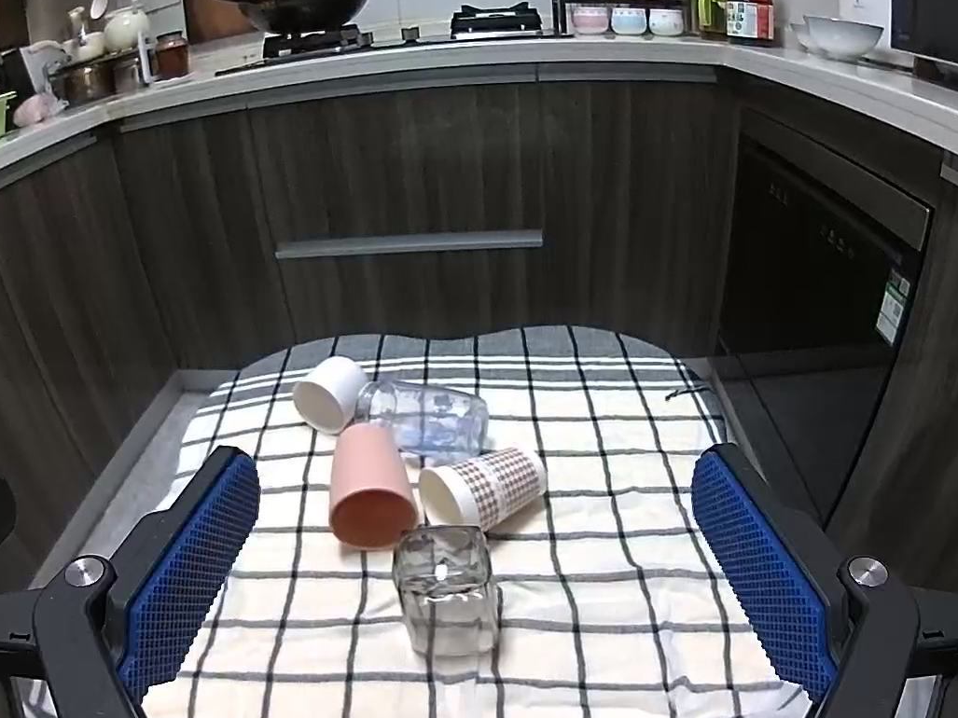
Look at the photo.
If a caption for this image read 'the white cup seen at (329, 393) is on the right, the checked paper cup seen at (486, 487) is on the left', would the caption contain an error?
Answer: Yes.
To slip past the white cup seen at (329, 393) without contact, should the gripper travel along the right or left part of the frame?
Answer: Right.
